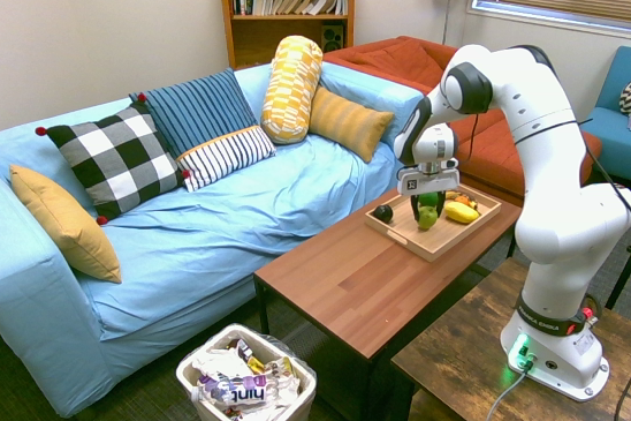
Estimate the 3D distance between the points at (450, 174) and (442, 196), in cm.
7.6
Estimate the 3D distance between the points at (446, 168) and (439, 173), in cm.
2.6
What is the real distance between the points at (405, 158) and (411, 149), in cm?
3.8
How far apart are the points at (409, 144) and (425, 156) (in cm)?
6.8
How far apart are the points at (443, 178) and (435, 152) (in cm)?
18.9
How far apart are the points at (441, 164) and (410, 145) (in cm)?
20.2
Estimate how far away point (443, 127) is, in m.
1.293
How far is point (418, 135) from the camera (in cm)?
118.8
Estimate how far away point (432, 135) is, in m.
1.269
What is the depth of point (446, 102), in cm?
108.5
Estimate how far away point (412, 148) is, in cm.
123.9
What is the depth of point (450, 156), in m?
1.292
